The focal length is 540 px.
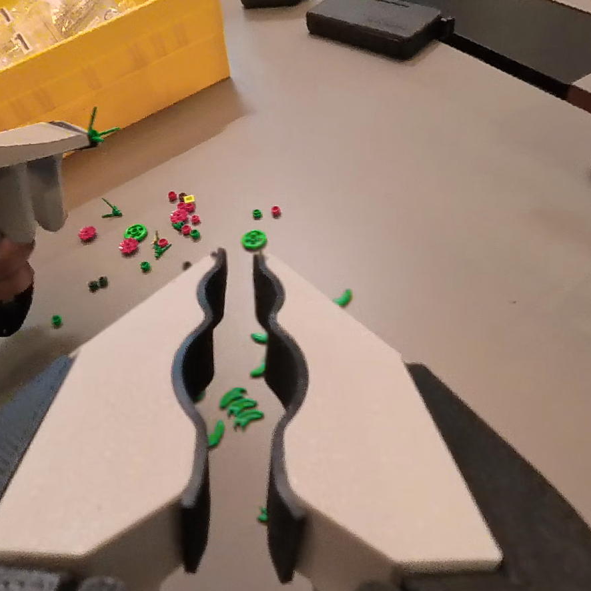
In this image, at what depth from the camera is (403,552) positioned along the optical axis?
66 millimetres

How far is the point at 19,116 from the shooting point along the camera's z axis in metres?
0.454

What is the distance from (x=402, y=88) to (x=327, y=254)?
207mm

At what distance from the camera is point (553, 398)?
30.4 cm

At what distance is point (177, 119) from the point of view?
523 millimetres

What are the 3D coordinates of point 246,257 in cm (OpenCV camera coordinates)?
(-3.9, -2.7, 39.7)

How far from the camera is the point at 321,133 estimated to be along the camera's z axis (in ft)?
1.563

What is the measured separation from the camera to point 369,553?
65 mm

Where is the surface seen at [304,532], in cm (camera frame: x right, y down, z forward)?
(0.1, 3.1, 7.1)

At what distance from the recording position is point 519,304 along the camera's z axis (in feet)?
1.125

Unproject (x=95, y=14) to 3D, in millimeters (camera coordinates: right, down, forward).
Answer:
(-196, -270, 505)

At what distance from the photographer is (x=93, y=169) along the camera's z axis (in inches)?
19.44

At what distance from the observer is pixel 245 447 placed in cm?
30.5
